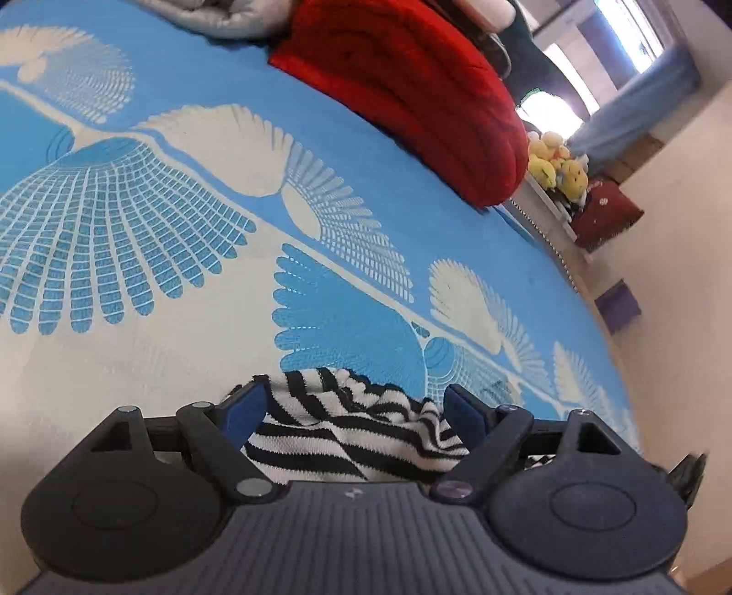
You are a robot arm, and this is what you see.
**Question:** Is a red quilted blanket in the frame? Return a boolean.
**Answer:** True

**Question:** i need the depth for point (141, 319)
**Answer:** 13.2 cm

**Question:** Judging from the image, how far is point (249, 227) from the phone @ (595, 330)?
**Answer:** This photo doesn't show any phone.

**Question:** depth from camera for the black-and-white striped garment @ (347, 434)
**Answer:** 16.2 cm

**Question:** Please verify whether the lens is less than 9.2 cm from point (144, 357). Return a boolean.
**Answer:** False

